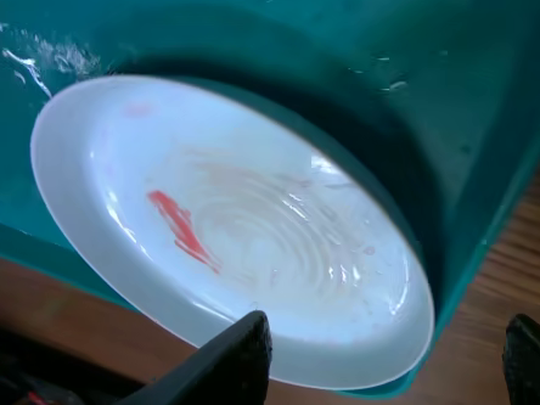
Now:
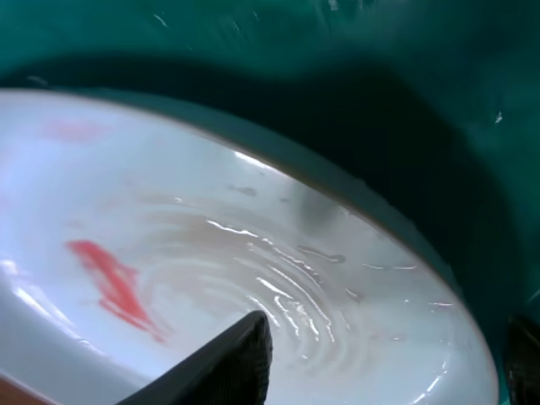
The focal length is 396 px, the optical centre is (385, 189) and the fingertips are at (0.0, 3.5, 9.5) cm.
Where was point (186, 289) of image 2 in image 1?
[224, 223]
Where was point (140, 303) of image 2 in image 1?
[197, 240]
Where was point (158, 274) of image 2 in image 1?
[204, 213]
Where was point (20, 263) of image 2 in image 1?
[119, 211]
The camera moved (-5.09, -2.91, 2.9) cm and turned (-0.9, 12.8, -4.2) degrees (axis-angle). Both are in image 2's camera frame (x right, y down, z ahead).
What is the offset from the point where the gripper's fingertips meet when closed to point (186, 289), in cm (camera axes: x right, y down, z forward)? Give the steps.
In image 1: (224, 223)
Lens distortion: small
Without the rotation = (224, 223) rotated by (0.9, -12.8, 4.2) degrees = (107, 204)
Disparity in y = 204 - 289 = -85 px
Pixels from centre = 204 - 189 = 15 px
Depth = (focal length * move down - pixels from centre * move ahead) / disparity = (396 * (-2.91) - 15 * 2.9) / (-85) = (-1152.36 - 43.5) / (-85) = -1195.86 / (-85) = 14.1 cm
Right of the camera = (x - centre x) * depth / focal length = (186 - 385) * 14.1 / 396 = -7.1 cm
Down from the camera = (y - centre y) * depth / focal length = (289 - 189) * 14.1 / 396 = 3.6 cm
Offset = (right, down, depth) - fingertips = (-7.1, 3.6, 14.1) - (0.0, 3.5, 9.5) = (-7.1, 0.1, 4.6) cm
Is that point where the fingertips would close? no
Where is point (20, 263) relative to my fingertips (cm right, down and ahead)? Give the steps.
In image 1: (119, 211)
Lens distortion: small
Without the rotation = (119, 211) rotated by (0.9, -12.8, 4.2) degrees = (-36, 181)
Disparity in y = 181 - 263 = -82 px
Pixels from centre = 181 - 189 = -8 px
Depth = (focal length * move down - pixels from centre * move ahead) / disparity = (396 * (-2.91) - (-8) * 2.9) / (-82) = (-1152.36 - (-23.2)) / (-82) = -1129.16 / (-82) = 13.8 cm
Right of the camera ≈ -12.9 cm
Down from the camera ≈ 2.6 cm
Offset = (right, down, depth) - fingertips = (-12.9, 2.6, 13.8) - (0.0, 3.5, 9.5) = (-12.9, -0.9, 4.3) cm
Is that point where the fingertips would close? no
